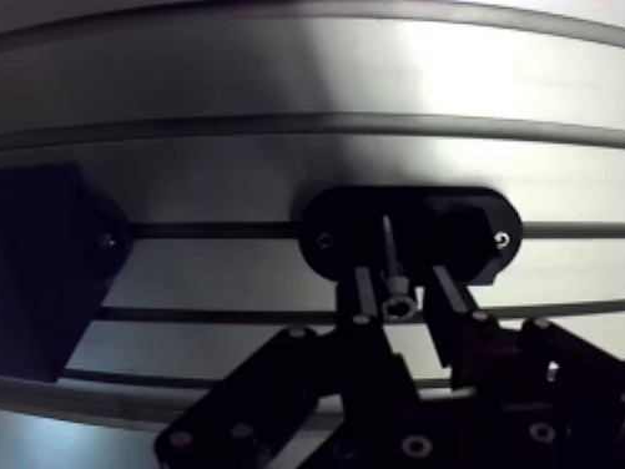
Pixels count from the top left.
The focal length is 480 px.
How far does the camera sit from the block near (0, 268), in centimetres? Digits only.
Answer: 15.1
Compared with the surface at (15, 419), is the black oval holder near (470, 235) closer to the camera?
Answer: yep
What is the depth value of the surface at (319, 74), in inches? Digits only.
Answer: 7.4
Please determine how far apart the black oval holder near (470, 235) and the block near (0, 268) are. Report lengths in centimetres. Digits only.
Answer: 18.7
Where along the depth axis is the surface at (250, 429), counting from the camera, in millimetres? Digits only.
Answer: 98
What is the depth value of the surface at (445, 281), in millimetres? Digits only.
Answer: 160
